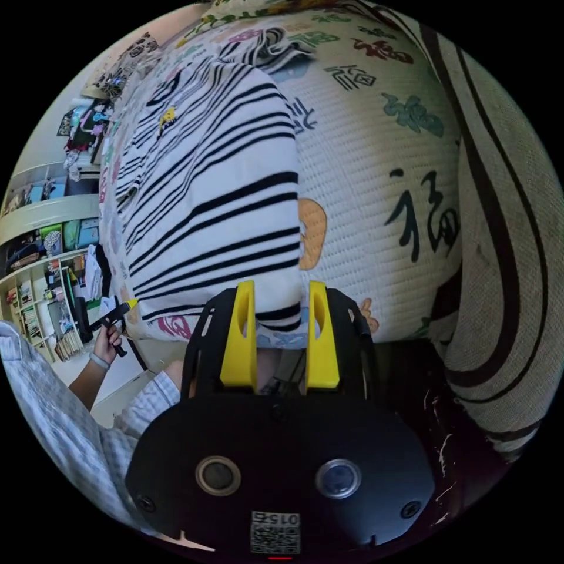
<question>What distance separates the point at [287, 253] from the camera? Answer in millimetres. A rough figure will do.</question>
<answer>approx. 193 mm</answer>
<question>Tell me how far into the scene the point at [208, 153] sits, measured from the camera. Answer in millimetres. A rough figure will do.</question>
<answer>approx. 172 mm</answer>
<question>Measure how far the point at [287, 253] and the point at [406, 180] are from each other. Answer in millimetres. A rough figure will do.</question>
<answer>approx. 161 mm</answer>
